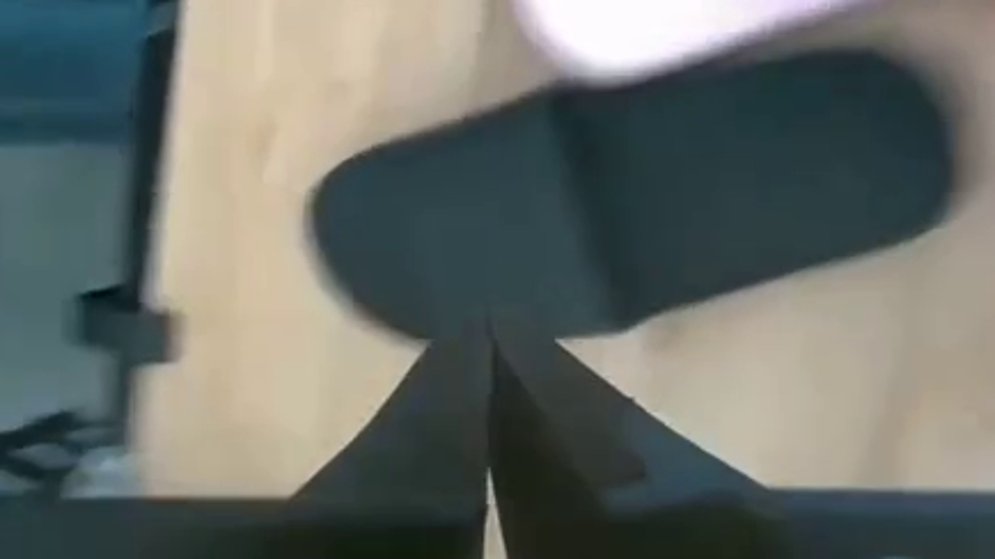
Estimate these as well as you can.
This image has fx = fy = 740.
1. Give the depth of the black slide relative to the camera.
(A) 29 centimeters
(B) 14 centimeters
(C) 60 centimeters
A
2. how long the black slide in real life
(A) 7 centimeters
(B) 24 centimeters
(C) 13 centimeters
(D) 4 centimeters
B
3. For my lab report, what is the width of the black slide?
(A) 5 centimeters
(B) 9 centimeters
B
